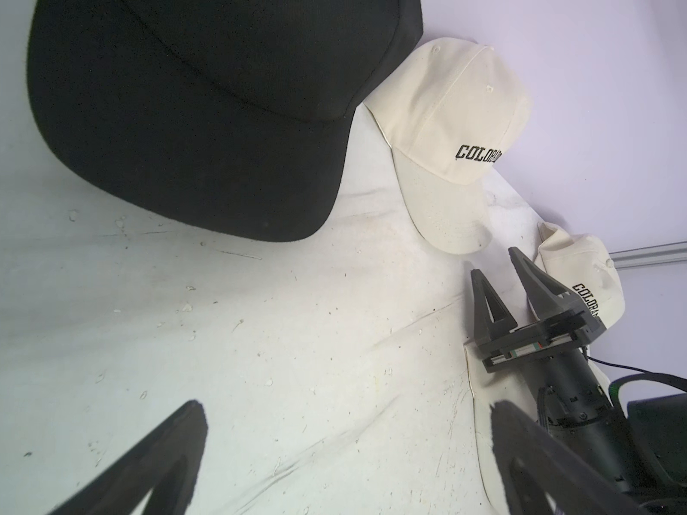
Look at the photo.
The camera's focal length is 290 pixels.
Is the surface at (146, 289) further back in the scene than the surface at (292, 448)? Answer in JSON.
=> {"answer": false}
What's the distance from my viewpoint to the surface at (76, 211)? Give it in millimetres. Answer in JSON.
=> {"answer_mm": 152}
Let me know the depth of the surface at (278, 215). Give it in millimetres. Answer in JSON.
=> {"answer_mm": 184}
